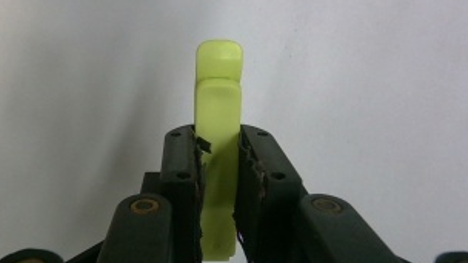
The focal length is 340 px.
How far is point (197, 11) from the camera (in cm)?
17.6
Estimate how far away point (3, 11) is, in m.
0.18
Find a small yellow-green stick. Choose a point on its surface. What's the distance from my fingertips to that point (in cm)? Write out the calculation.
Where the fingertips would meet: pixel (213, 165), depth ≈ 11.4 cm
Small yellow-green stick: pixel (219, 57), depth ≈ 8.0 cm
Ahead = object depth − fingertip depth = 8.0 − 11.4 = -3.4 cm
Right of the fingertips ≈ -0.1 cm
Down from the fingertips ≈ -2.8 cm
Straight-line distance = √(ahead² + right² + down²) = √((-3.4)² + (-0.1)² + (-2.8)²) = 4.4 cm
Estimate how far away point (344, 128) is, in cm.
17.8
